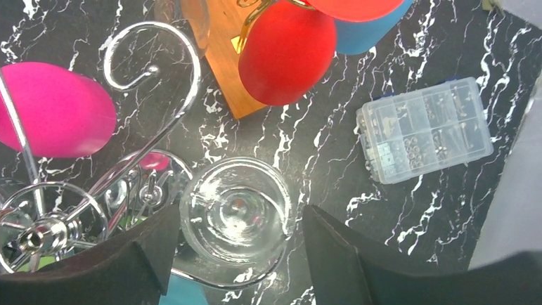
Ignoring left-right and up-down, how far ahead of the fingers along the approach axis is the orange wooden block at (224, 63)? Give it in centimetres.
35.4 cm

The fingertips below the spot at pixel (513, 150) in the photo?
Yes

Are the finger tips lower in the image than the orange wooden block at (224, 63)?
Yes

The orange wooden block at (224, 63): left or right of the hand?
Left

